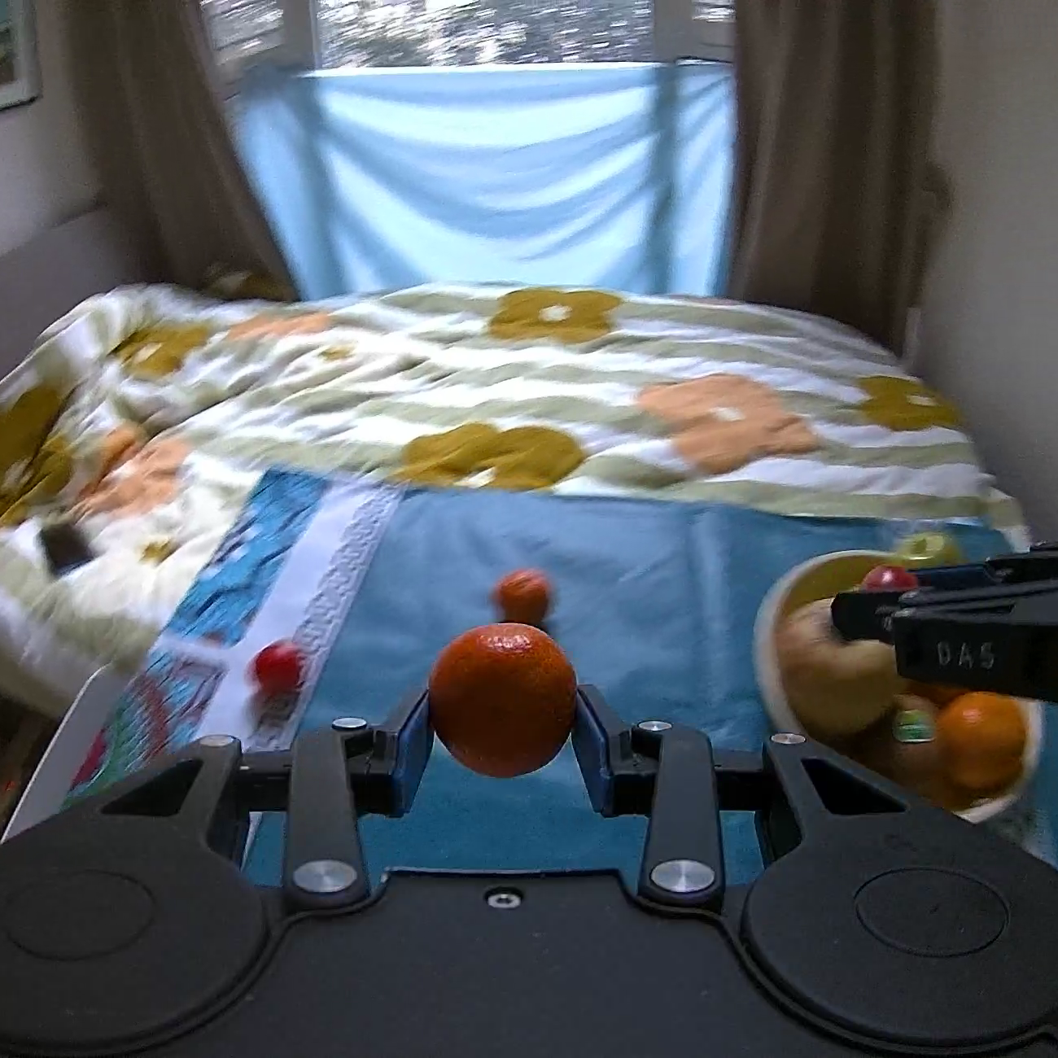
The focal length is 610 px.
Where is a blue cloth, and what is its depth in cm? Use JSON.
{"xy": [593, 174], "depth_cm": 130.9}
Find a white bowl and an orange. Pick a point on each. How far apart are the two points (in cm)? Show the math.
White bowl: pixel (828, 574), depth ≈ 35.3 cm
Orange: pixel (503, 688), depth ≈ 13.0 cm
Offset across the image ≈ 21.1 cm
Depth offset = 35.3 - 13.0 = 22.3 cm
Distance = √(offset across the image² + depth offset²) = √(21.1² + 22.3²) = 30.7 cm
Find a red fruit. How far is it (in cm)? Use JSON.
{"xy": [277, 666], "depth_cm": 33.2}
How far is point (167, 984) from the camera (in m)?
0.039
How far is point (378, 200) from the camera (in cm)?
140.7
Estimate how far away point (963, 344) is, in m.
0.984
